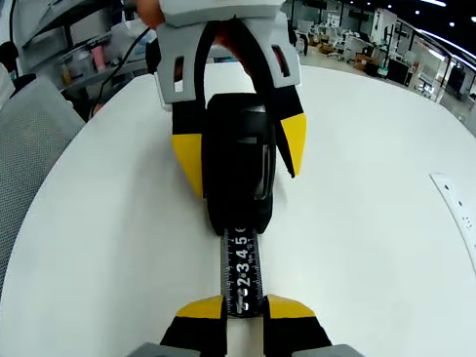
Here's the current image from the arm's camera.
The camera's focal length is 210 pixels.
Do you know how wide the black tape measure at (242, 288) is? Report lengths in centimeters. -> 2.3 centimetres.
